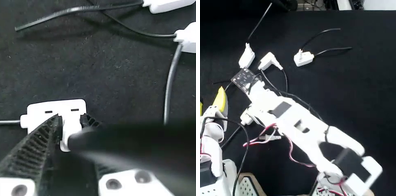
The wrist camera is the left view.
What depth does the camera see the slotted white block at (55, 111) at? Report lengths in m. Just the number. 0.149
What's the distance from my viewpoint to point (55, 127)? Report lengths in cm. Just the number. 11.5
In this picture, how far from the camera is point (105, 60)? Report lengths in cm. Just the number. 18.1
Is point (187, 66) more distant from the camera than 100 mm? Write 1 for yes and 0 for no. 1
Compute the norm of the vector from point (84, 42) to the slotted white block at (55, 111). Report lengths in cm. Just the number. 7.6
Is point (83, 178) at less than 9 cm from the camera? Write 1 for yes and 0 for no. 0
